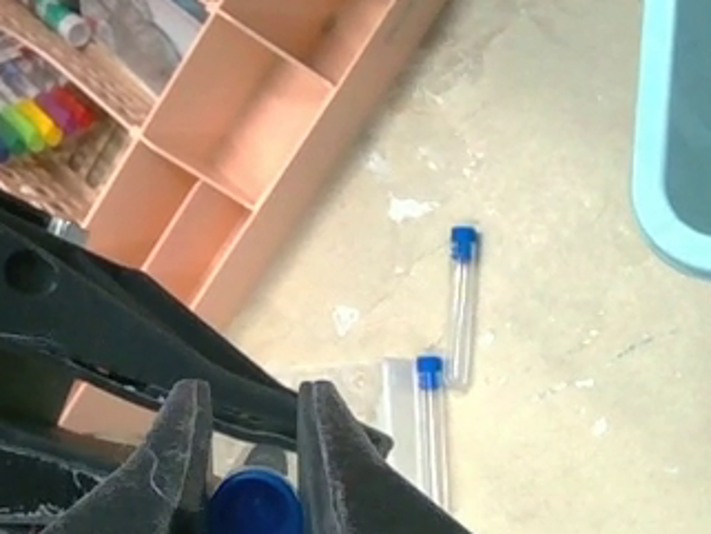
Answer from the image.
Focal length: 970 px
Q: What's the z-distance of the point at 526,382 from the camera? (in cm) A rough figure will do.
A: 49
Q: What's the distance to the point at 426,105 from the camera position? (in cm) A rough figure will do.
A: 55
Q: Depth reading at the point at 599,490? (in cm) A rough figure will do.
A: 47
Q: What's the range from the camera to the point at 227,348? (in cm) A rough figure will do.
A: 21
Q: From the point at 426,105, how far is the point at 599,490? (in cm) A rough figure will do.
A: 23
